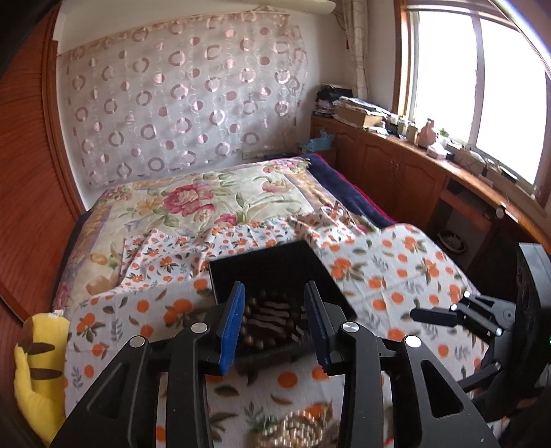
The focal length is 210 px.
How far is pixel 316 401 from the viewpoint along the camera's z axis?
0.541 feet

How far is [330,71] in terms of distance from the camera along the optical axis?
1.682 m

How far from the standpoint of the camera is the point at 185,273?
624mm

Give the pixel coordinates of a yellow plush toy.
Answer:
(37, 358)

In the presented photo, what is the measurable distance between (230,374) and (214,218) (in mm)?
740

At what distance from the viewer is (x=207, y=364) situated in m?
0.061

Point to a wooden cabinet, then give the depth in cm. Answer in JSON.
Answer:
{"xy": [395, 165], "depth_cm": 124.9}

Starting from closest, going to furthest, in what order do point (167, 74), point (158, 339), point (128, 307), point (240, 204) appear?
point (158, 339), point (128, 307), point (240, 204), point (167, 74)

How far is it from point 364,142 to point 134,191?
1.652 meters

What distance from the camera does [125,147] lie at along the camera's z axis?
4.711 feet

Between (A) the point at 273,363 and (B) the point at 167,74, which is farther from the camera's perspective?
(B) the point at 167,74

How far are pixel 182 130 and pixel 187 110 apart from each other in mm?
197

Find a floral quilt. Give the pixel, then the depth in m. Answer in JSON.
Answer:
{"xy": [193, 203], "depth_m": 0.957}

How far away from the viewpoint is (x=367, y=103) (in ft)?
4.840

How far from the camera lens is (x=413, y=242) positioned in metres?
0.353

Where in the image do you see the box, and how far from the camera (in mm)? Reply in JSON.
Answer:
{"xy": [265, 261], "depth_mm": 266}

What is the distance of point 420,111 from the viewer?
1316mm

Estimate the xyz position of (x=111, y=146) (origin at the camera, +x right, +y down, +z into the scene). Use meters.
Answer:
(-1.472, -0.787, 1.359)

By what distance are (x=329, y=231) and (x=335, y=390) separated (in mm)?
567

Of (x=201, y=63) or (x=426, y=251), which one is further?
(x=201, y=63)

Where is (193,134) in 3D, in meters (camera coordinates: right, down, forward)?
(-0.738, -0.901, 1.668)
